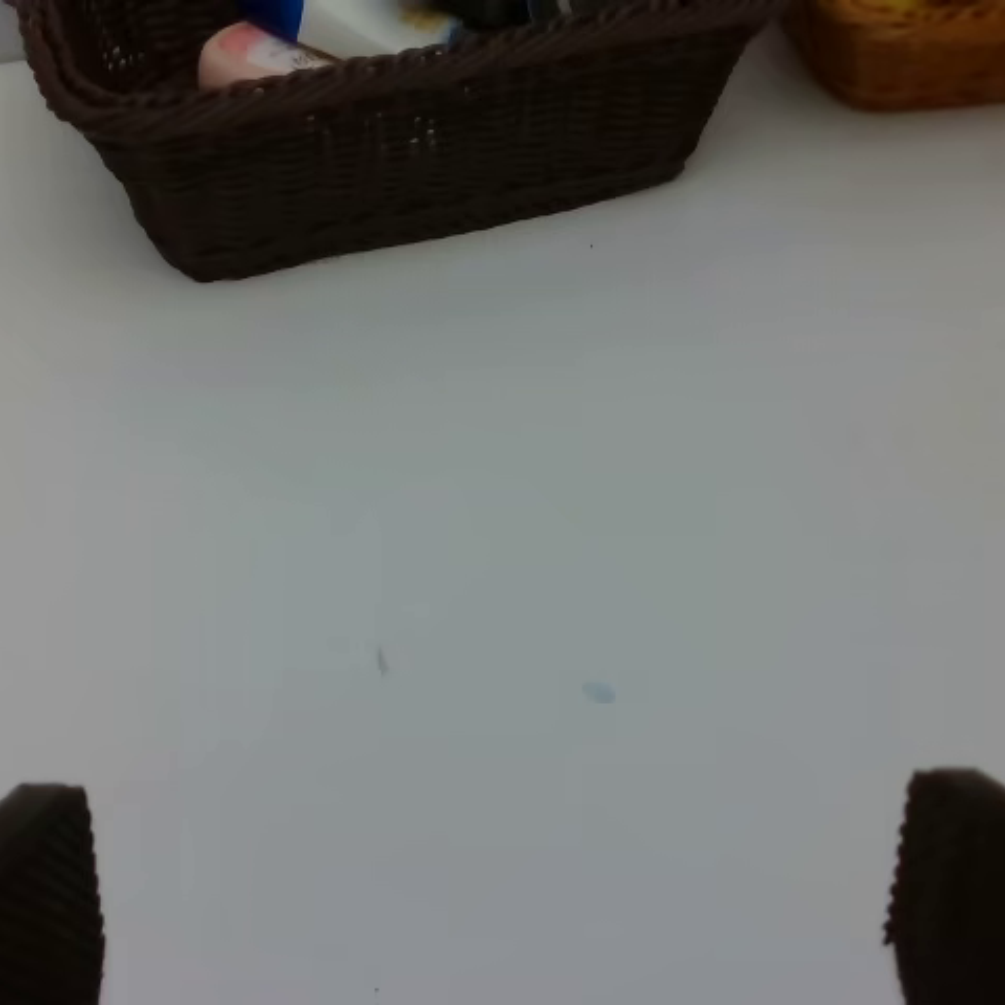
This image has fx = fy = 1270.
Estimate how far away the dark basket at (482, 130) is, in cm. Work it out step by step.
Physical size ≈ 25.5 cm
Opposite edges: (88, 140), (698, 140)
Apparent size = 698 - 88 = 610 px
Distance = focal length × physical size / apparent size = 1270 × 25.5 / 610 = 53.1 cm
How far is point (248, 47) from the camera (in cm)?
55.9
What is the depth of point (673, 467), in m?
0.480
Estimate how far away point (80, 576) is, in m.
0.449
